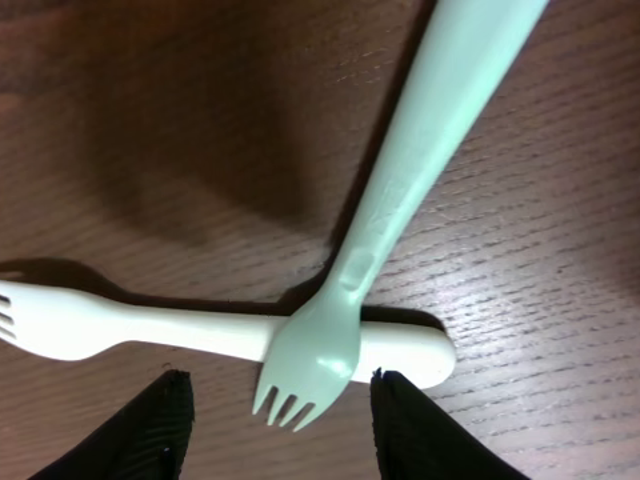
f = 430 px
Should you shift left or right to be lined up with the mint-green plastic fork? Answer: right
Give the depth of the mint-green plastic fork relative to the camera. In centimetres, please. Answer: 9.9 cm
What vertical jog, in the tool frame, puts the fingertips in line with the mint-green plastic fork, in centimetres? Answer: up 7.2 cm
